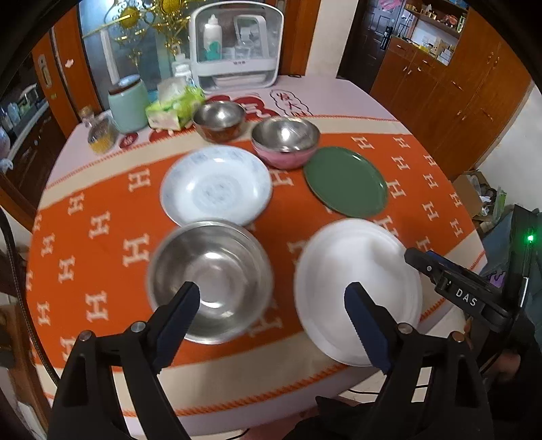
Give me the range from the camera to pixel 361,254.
About 31.0 cm.
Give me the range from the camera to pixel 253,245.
About 25.6 cm.
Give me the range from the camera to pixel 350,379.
About 22.5 cm.
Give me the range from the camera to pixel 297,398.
About 20.9 cm.
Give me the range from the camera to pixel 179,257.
About 25.9 cm.
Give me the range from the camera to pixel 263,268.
About 24.6 cm.
